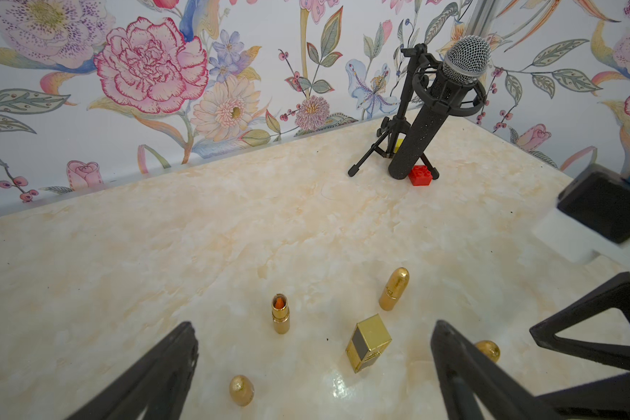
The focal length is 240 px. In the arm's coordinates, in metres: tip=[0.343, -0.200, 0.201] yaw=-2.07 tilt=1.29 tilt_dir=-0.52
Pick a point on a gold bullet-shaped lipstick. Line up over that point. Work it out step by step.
Gold bullet-shaped lipstick: at (398, 281)
Spot straight below the gripper: (304, 417)
Error right in the picture ≈ 0.096 m
Error up in the picture ≈ 0.097 m
Picture right, in the arm's axes = (cos(yaw), sin(yaw)) = (cos(-2.07), sin(-2.07)) = (-0.479, -0.878)
Picture up, in the arm's axes = (-sin(yaw), cos(yaw)) = (0.878, -0.479)
Move = error right · picture right + error up · picture up = 0.096 · (-0.479, -0.878) + 0.097 · (0.878, -0.479) = (0.039, -0.131) m
Goal = tip + move = (0.343, -0.200) + (0.039, -0.131) = (0.382, -0.331) m
Length of the move = √(0.039² + (-0.131)²) = 0.137 m
Lined up already (within 0.02 m)? 0.137 ≥ 0.02, so no
